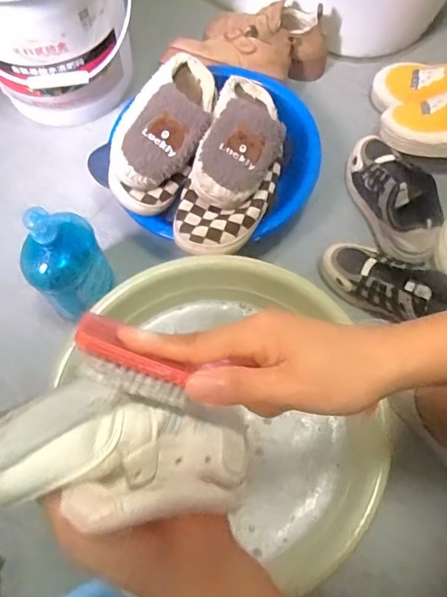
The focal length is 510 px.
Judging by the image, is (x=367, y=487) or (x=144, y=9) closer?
(x=367, y=487)

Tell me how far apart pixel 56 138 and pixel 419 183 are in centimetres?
64.8

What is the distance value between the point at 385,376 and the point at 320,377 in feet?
0.117

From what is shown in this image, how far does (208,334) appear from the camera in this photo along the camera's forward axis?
0.303 m

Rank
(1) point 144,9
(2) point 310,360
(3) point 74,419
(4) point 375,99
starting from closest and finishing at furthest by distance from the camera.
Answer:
(3) point 74,419
(2) point 310,360
(4) point 375,99
(1) point 144,9

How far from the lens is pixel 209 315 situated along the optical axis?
0.715m

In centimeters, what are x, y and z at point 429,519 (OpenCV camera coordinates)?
(28.2, 30.1, 72.6)

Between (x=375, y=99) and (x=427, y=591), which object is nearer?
(x=427, y=591)

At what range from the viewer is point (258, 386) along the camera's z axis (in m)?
0.288

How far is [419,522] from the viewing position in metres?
0.723

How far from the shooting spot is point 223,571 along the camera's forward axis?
10.75 inches

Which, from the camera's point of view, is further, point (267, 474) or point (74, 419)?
point (267, 474)

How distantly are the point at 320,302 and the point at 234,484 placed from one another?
1.268 ft

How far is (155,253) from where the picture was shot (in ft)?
2.834

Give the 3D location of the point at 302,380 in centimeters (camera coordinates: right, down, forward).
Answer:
(4.3, 4.5, 28.6)

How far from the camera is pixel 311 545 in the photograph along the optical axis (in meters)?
0.589

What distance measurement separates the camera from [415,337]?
29.4 centimetres

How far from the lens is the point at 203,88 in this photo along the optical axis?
0.798 meters

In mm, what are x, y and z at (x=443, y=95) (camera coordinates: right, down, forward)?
(354, -327, 811)

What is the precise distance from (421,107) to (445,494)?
600 millimetres

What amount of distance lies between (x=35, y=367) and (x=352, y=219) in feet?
1.854

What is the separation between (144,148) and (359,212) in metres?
0.378

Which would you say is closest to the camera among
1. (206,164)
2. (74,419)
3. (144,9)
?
(74,419)
